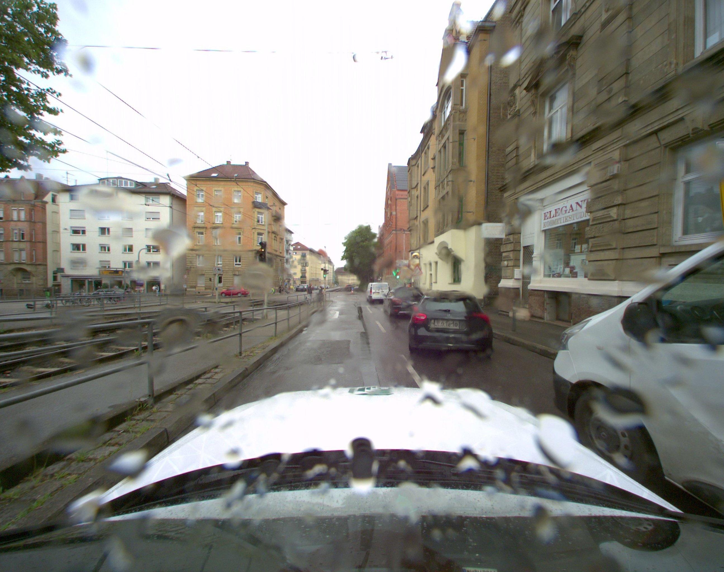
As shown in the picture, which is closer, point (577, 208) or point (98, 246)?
point (577, 208)

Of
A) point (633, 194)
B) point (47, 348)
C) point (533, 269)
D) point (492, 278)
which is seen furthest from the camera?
point (492, 278)

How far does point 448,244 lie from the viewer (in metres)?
16.7

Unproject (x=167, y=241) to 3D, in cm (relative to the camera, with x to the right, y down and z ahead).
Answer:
(-3381, -722, 4585)

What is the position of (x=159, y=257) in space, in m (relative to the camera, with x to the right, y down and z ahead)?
(-35.16, -4.51, 45.88)

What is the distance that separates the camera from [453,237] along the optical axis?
1619 centimetres

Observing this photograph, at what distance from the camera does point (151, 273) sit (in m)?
45.9

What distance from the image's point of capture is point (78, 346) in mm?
7528

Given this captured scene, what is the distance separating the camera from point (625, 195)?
6545mm

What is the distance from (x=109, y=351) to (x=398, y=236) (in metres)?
48.9

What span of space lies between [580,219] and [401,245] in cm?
4547

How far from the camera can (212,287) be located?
46.3 meters

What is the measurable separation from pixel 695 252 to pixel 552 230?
31.6ft

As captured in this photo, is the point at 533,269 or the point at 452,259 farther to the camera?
the point at 452,259

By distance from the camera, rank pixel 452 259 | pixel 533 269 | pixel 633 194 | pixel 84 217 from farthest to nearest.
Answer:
pixel 84 217
pixel 452 259
pixel 533 269
pixel 633 194

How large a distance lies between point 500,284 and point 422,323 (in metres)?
7.77

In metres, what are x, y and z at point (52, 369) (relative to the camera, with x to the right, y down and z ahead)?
(-6.61, 1.76, 5.70)

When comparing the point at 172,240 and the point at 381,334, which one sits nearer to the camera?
the point at 381,334

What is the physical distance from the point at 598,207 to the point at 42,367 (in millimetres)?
13576

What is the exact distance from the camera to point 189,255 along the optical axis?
46.0m

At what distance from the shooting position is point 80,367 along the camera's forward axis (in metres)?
5.36

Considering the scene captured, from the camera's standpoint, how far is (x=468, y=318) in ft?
17.9

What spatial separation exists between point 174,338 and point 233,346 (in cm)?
305
